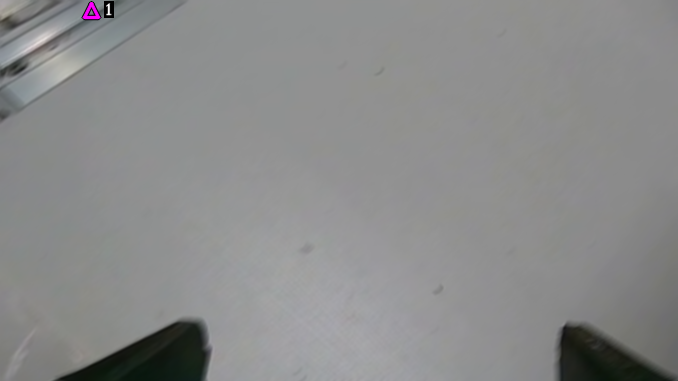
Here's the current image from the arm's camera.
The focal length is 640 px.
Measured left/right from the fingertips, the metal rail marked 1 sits 17.4 centimetres left.
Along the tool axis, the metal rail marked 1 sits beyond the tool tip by 25.9 centimetres.
